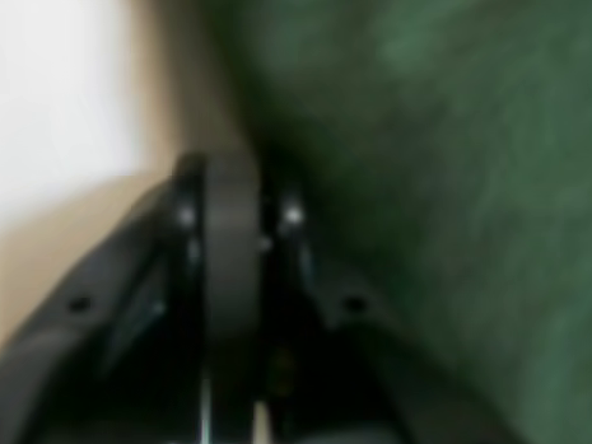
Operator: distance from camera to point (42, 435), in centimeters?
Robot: Depth: 6.5 cm.
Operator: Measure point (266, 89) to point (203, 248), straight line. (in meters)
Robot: 0.031 m
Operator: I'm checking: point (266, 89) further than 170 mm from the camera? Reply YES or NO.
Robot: NO
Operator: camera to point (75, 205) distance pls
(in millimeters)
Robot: I'd say 108 mm.
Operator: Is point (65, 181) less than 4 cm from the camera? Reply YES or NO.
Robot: NO
